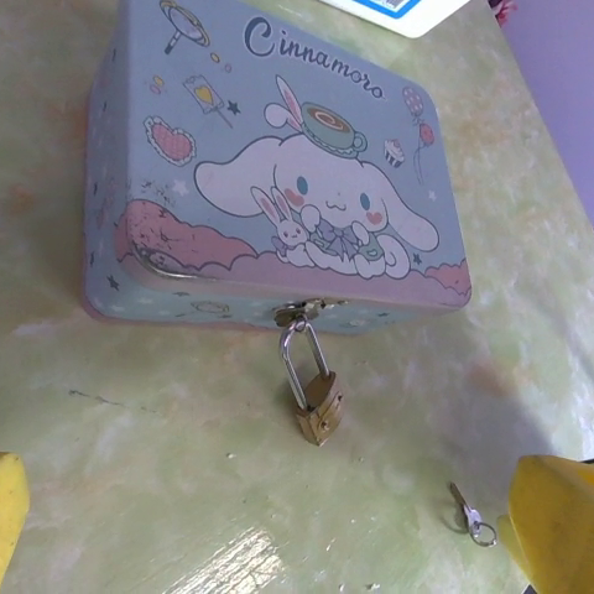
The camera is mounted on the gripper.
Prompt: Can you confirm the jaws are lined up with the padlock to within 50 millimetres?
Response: no

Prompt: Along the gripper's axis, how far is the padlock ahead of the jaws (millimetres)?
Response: 115 millimetres

